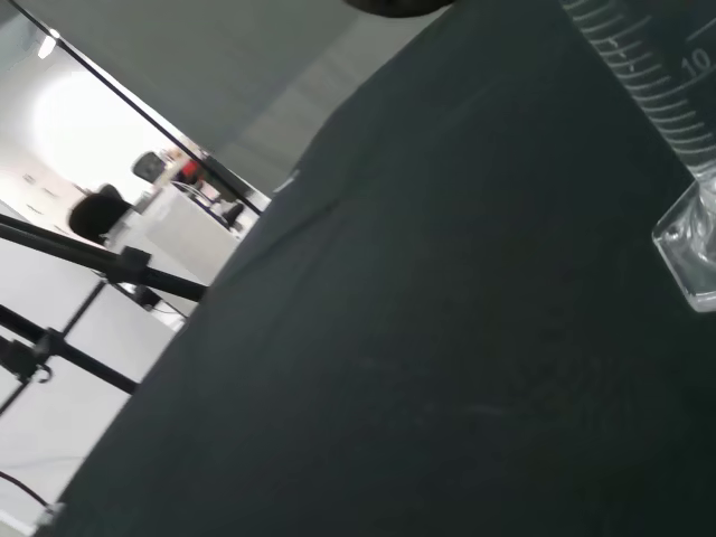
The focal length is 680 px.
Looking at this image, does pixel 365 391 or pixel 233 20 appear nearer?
pixel 365 391

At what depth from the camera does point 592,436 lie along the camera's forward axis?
17.2 cm

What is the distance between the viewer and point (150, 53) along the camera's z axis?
6.962 ft

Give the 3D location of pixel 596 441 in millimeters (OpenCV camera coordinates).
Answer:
(58, 42, 169)

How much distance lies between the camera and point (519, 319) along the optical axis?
0.23m

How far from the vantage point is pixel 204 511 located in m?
0.32

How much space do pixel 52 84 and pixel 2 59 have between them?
0.45m

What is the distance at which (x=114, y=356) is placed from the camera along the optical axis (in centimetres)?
213.4

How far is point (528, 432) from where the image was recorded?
0.19 metres

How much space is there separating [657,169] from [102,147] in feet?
23.22

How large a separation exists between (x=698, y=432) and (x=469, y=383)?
87 millimetres

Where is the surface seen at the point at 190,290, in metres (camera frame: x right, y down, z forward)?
(-0.182, 0.022, 0.731)

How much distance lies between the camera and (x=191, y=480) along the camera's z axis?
1.178 feet

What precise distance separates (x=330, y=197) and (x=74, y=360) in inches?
21.21

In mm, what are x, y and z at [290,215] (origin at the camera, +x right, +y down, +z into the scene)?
(-66, -51, 638)

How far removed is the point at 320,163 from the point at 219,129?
1.74 m

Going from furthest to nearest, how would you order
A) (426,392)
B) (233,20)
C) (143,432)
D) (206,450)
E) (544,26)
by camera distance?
(233,20) > (143,432) > (544,26) > (206,450) > (426,392)

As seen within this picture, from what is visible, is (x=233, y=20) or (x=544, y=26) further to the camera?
(x=233, y=20)

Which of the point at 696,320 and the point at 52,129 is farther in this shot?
the point at 52,129

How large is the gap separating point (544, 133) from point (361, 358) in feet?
0.44

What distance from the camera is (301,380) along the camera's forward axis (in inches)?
13.36

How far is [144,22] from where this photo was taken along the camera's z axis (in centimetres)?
202.5

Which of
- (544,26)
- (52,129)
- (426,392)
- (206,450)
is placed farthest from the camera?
(52,129)
